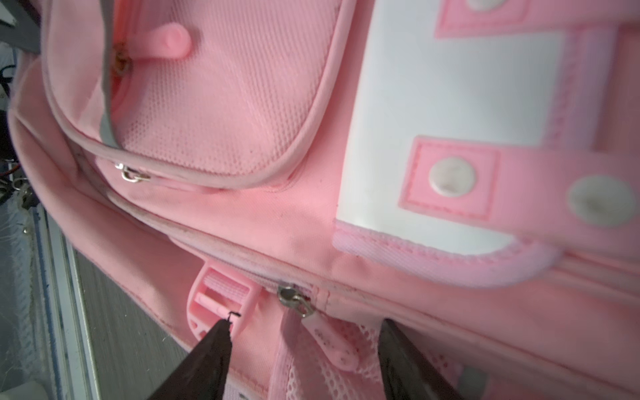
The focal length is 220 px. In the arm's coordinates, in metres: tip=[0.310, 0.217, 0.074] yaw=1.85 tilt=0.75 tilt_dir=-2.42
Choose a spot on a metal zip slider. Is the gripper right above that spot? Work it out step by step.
Metal zip slider: at (289, 296)
Going straight down, the gripper lands at: (310, 324)
Gap right in the picture ~ -0.009 m
Gap up in the picture ~ 0.011 m
Picture right, in the arm's axes = (cos(yaw), sin(yaw)) = (cos(1.85), sin(1.85)) = (-0.276, 0.961)
Picture up, in the arm's axes = (-sin(yaw), cos(yaw)) = (-0.961, -0.276)
Move = gap right * picture right + gap up * picture up = -0.009 * (-0.276, 0.961) + 0.011 * (-0.961, -0.276) = (-0.008, -0.012) m
Target = tip + move = (0.310, 0.217) + (-0.008, -0.012) = (0.302, 0.205) m
Length of the move = sqrt((-0.008)**2 + (-0.012)**2) = 0.014 m
Lined up (within 0.02 m)? 0.014 < 0.02, so yes
